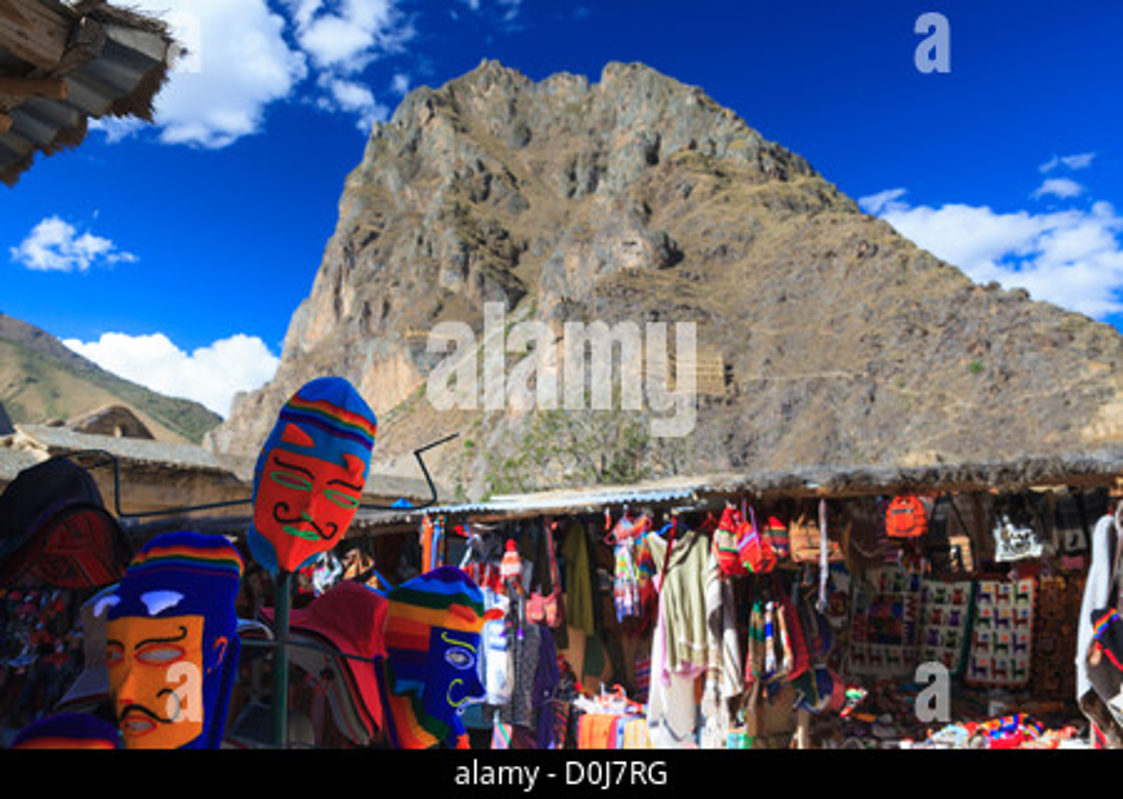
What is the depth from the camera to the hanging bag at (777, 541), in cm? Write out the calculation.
Edges: (772, 515), (782, 560)
Real span across the view ≈ 33.6 cm
Span in pixels = sqrt((782 - 772)^2 + (560 - 515)^2) = 46 px
Focal length ≈ 820 px
Distance from the camera = focal length * real span / span in pixels = 820 * 33.6 / 46 = 599.0 cm
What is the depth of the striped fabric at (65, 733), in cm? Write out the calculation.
Edges: (11, 743), (120, 742)
Real span across the view ≈ 18.8 cm
Span in pixels = sqrt((120 - 11)^2 + (743 - 742)^2) = 109 px
Distance from the camera = focal length * real span / span in pixels = 820 * 18.8 / 109 = 141.4 cm
